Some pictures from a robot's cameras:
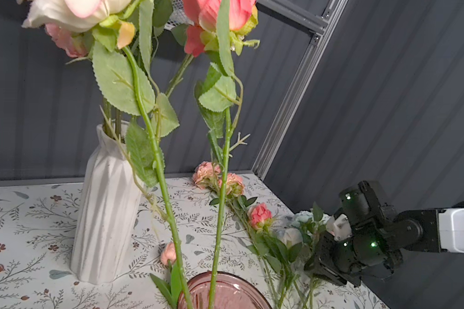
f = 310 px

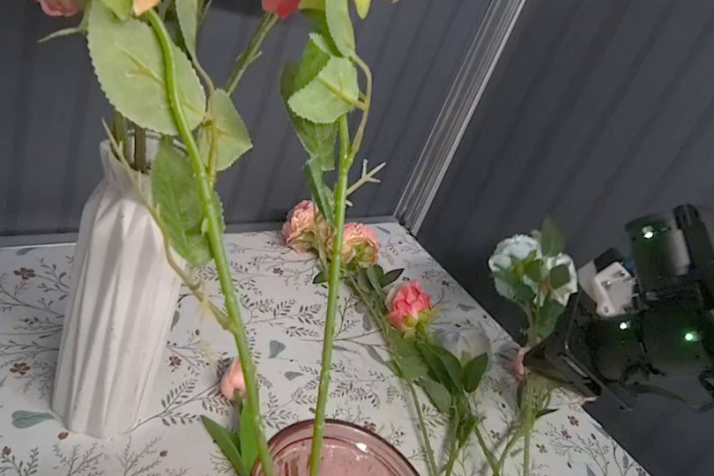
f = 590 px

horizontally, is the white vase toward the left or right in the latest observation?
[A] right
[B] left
B
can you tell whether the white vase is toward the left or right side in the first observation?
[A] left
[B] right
A
